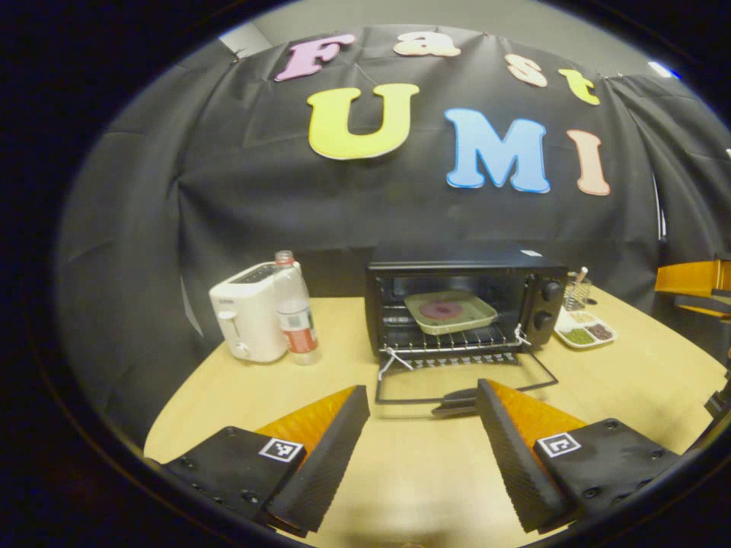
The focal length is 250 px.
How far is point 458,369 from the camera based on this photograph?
37.4 centimetres

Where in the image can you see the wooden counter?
(643,380)

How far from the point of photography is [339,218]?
706mm

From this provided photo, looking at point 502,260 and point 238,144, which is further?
point 238,144

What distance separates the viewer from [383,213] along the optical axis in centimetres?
69.0

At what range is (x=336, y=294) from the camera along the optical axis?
2.592ft

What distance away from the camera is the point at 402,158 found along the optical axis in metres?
0.64

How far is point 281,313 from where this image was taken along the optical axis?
422mm

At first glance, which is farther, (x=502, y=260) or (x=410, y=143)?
(x=410, y=143)

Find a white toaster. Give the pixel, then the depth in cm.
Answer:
(248, 320), 42.6 cm

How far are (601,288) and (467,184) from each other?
2.350ft

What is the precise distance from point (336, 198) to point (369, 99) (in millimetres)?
399

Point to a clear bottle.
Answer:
(294, 312)

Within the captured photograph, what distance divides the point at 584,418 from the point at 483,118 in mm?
906

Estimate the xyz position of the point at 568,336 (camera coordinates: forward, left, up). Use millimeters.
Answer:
(359, -413, -152)

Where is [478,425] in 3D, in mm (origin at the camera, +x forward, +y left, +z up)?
(238, -137, -232)

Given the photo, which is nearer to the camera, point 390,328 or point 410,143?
point 390,328

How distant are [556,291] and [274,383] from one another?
1.764 ft

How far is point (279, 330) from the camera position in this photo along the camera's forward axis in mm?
478

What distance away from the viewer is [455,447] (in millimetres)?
213
